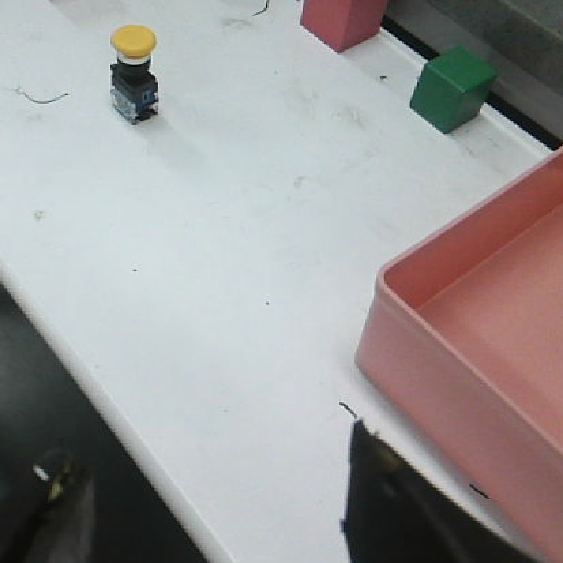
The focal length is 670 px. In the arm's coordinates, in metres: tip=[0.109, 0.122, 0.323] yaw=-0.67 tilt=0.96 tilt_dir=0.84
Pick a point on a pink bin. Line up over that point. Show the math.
Pink bin: pixel (502, 340)
Where the gripper would land: below the picture
Gap right in the picture ≈ 0.239 m
Gap up in the picture ≈ 0.225 m
Picture right, in the arm's axes = (cos(yaw), sin(yaw)) = (cos(-0.67), sin(-0.67)) = (0.784, -0.621)
Picture up, in the arm's axes = (-sin(yaw), cos(yaw)) = (0.621, 0.784)
Move = gap right × picture right + gap up × picture up = 0.239 × (0.784, -0.621) + 0.225 × (0.621, 0.784) = (0.327, 0.028) m
New position = tip + move = (0.109, 0.122) + (0.327, 0.028) = (0.436, 0.150) m
Distance to move = √(0.327² + 0.028²) = 0.328 m
Lined up already (within 0.02 m)? 0.328 ≥ 0.02, so no
